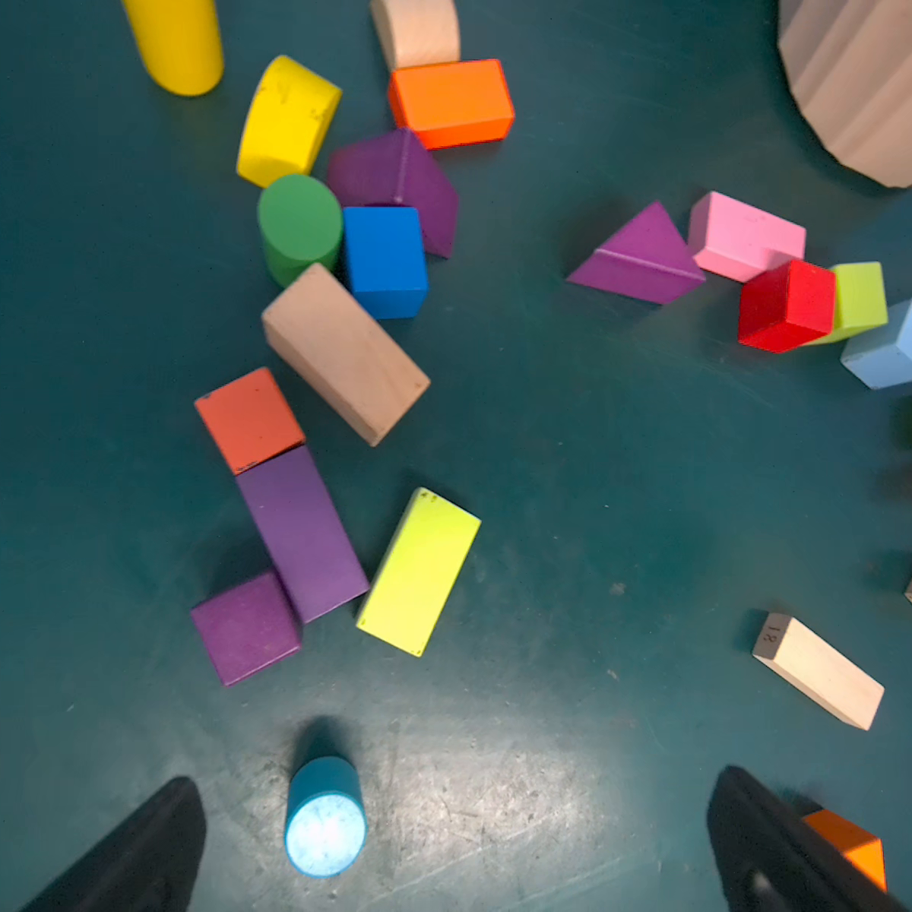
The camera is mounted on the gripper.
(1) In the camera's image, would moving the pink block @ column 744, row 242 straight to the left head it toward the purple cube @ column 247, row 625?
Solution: yes
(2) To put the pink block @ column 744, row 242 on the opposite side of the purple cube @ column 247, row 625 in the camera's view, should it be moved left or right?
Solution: left
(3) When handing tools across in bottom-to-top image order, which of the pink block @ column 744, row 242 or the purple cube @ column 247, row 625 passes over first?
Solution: the purple cube
